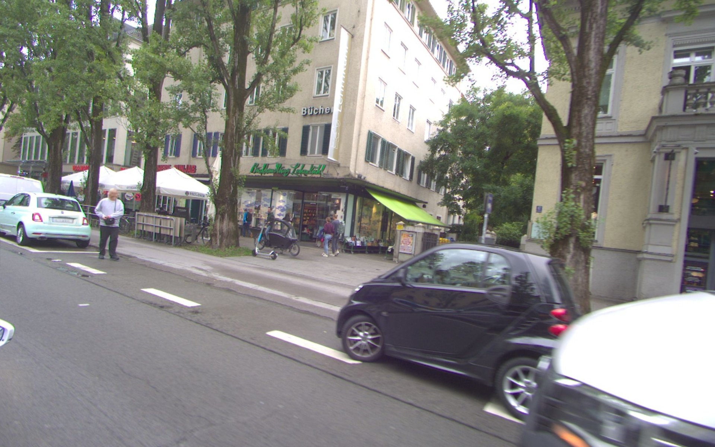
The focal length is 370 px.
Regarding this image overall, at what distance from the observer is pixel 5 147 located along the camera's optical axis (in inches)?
1927

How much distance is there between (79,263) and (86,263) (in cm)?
19

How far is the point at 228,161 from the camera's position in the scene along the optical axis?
540 inches

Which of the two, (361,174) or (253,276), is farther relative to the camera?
(361,174)

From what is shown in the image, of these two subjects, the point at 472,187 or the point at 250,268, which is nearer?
the point at 250,268

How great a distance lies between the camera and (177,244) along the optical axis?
1410cm

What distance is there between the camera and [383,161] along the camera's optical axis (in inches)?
848

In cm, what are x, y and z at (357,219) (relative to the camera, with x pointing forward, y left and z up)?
(1982, 7, 72)

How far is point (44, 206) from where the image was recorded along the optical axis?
10.5 meters

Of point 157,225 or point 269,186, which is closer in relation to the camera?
point 157,225

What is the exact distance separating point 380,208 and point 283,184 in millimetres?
5811

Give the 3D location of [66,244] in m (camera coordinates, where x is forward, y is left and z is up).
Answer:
(11.63, 9.26, -0.35)

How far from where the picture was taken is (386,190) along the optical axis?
20.3 m

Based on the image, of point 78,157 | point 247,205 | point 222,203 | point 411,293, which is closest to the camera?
point 411,293

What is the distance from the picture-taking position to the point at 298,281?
935 centimetres

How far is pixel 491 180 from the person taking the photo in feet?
71.8

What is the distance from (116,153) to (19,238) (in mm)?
25488

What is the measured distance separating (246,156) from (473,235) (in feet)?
49.5

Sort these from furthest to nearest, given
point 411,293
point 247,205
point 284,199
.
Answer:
point 247,205
point 284,199
point 411,293

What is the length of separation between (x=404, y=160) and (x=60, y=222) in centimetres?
1811

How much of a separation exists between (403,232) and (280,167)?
305 inches

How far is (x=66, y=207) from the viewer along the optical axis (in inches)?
434

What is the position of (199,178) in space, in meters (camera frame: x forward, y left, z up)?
(23.95, 10.41, 3.42)
